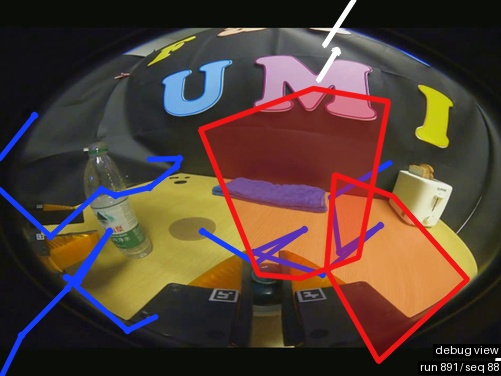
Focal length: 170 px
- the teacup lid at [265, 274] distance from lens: 10.8 cm.
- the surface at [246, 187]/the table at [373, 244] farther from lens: The surface at [246, 187].
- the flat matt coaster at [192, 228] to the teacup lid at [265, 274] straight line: 24.2 cm.
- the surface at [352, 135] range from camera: 44.7 cm.
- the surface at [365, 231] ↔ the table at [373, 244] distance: 5.6 cm.
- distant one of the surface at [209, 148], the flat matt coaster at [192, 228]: The surface at [209, 148].
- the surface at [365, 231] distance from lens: 29.8 cm.
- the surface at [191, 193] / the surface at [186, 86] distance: 49.5 cm.
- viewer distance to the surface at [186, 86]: 54.7 cm.
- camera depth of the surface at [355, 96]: 37.2 cm.
